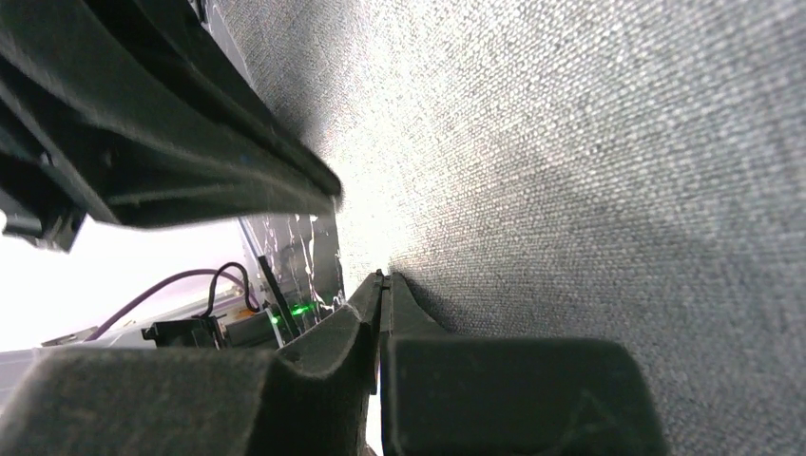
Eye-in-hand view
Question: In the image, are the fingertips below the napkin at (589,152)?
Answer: Yes

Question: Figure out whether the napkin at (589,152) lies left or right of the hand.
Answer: Right

